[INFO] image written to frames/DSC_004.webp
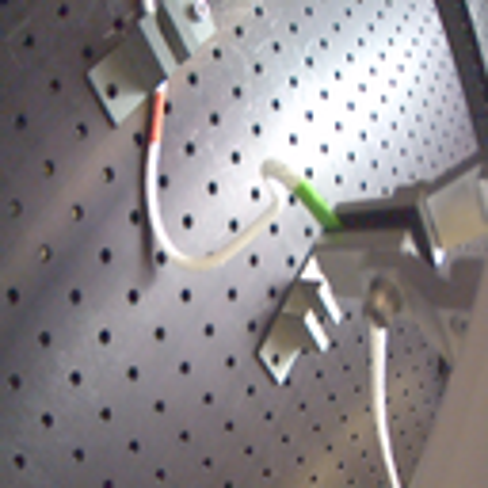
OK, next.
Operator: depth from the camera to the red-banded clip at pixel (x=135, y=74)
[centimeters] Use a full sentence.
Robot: As far as I can tell, the red-banded clip at pixel (x=135, y=74) is 22.0 cm from the camera.
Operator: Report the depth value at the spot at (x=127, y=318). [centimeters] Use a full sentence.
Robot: The spot at (x=127, y=318) lies at roughly 22.8 cm from the camera.
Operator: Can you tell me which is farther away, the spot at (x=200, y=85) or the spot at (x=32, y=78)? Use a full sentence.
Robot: Comparing how far the spot at (x=200, y=85) and the spot at (x=32, y=78) are from the camera, the farther is the spot at (x=200, y=85).
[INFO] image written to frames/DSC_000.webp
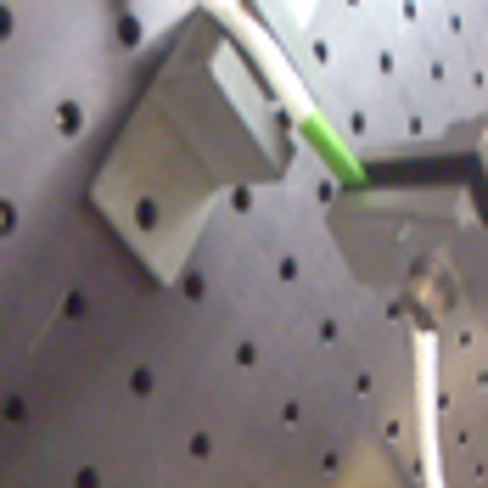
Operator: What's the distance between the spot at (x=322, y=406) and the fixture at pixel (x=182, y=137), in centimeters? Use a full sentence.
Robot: The straight-line distance between the spot at (x=322, y=406) and the fixture at pixel (x=182, y=137) is 8.8 cm.
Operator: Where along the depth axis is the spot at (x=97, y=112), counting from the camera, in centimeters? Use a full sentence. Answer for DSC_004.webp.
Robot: The distance between the lens and the spot at (x=97, y=112) is 21.4 cm.
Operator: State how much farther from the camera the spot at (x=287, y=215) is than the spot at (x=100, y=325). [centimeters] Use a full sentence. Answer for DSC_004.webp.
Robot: How much farther the spot at (x=287, y=215) is than the spot at (x=100, y=325) from the camera: 7.9 cm.
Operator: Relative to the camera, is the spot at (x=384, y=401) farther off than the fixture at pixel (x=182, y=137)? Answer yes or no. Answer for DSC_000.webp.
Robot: yes
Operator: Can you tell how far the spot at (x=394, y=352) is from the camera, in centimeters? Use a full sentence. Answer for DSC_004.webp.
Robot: Looking through the camera, the spot at (x=394, y=352) is about 38.6 cm away.
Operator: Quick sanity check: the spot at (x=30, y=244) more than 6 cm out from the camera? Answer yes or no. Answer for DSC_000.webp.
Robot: yes
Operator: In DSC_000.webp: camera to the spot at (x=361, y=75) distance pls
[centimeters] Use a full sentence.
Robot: The spot at (x=361, y=75) is at a depth of 20.3 cm.
